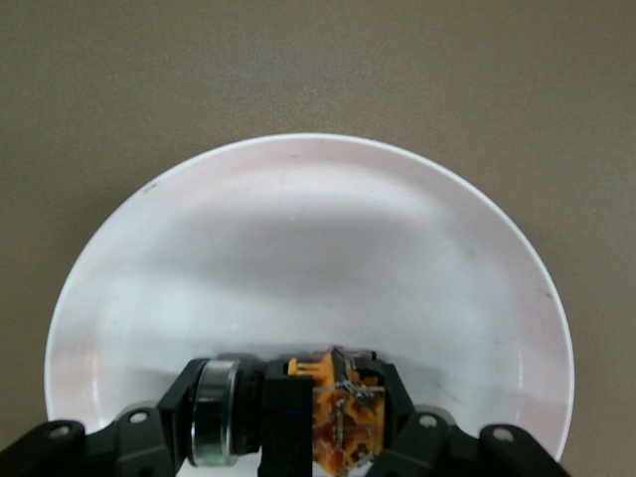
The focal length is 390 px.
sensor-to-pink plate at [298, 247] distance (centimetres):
14.4
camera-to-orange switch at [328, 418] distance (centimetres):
12.6
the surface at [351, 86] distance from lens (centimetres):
13.7
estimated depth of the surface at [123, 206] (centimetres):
12.1
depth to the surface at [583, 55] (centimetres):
13.6
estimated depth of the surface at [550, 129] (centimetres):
14.0
